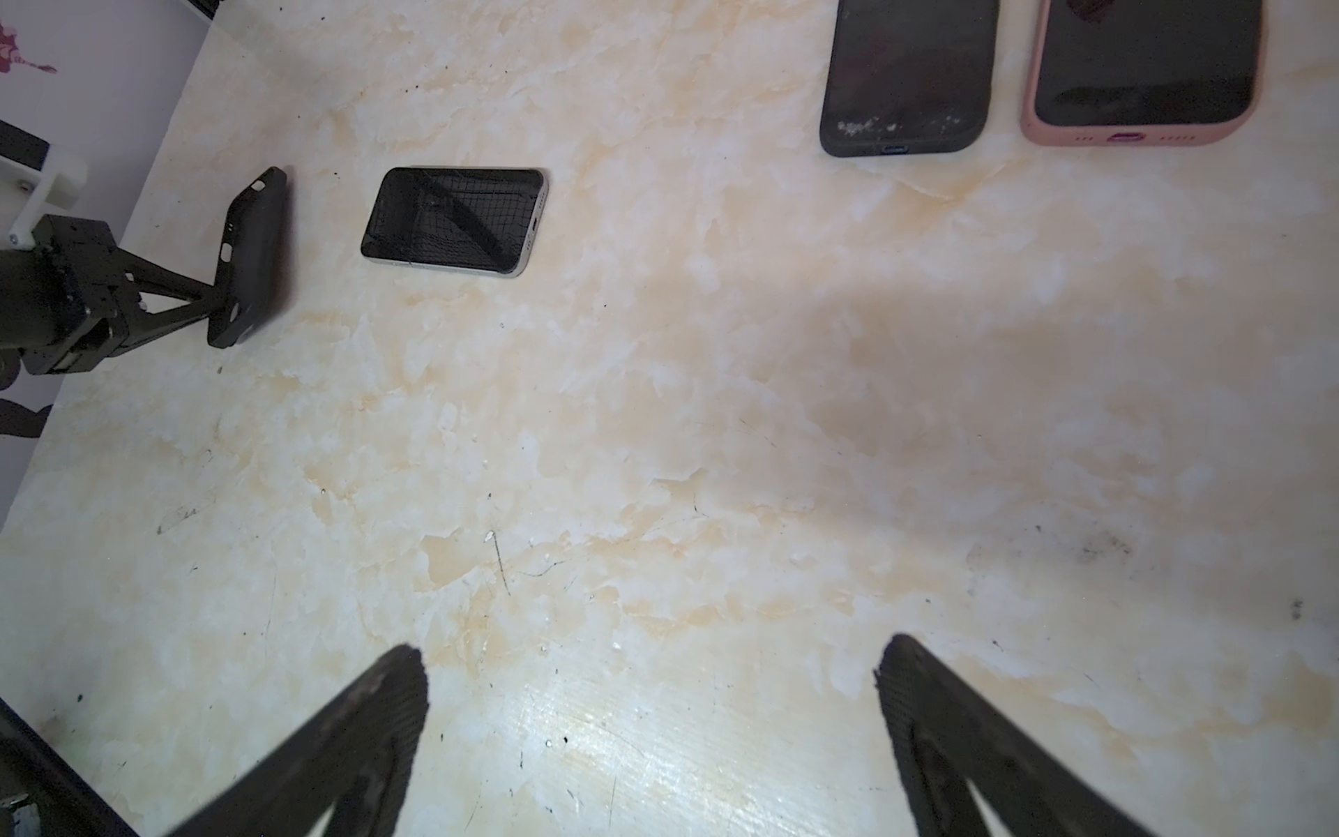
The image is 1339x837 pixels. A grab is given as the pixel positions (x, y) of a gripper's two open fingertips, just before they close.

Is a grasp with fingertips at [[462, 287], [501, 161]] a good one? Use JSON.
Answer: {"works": true}

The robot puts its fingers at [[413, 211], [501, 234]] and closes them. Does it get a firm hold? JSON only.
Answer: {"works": false, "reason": "too_narrow"}

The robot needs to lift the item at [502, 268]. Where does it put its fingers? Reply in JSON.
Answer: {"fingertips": [[432, 284], [472, 161]]}

